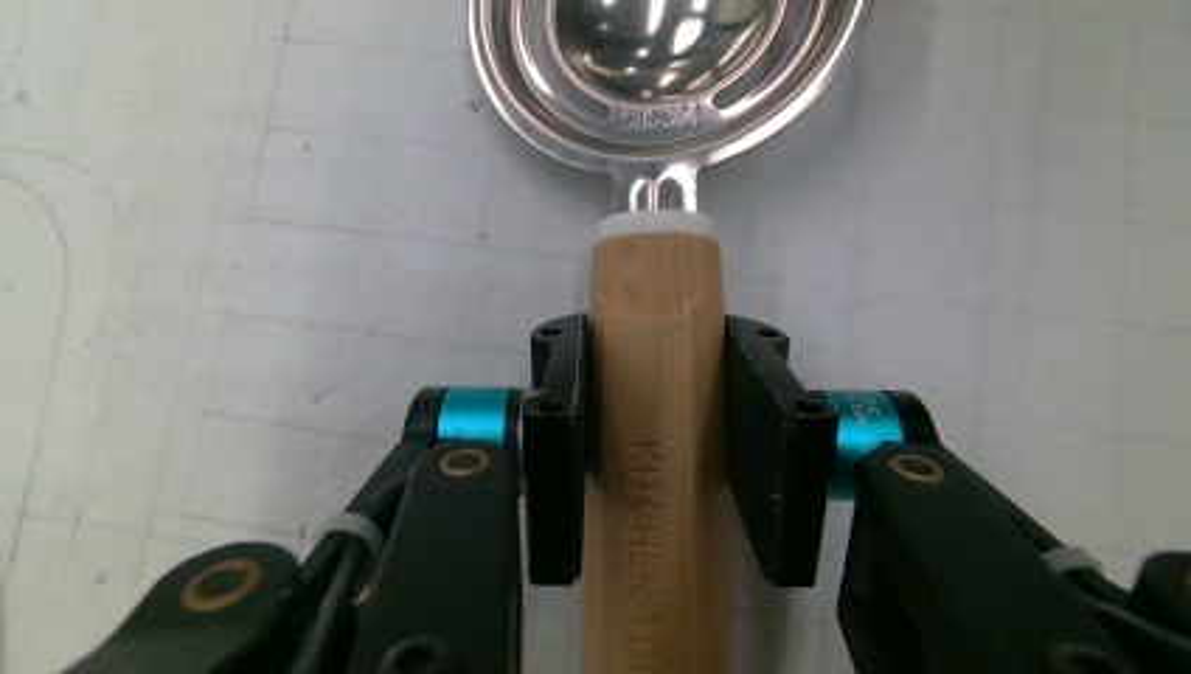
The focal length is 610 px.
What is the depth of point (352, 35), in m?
0.129
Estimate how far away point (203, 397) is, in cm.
11.7
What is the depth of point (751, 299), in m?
0.113
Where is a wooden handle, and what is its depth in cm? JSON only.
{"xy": [655, 422], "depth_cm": 8.2}
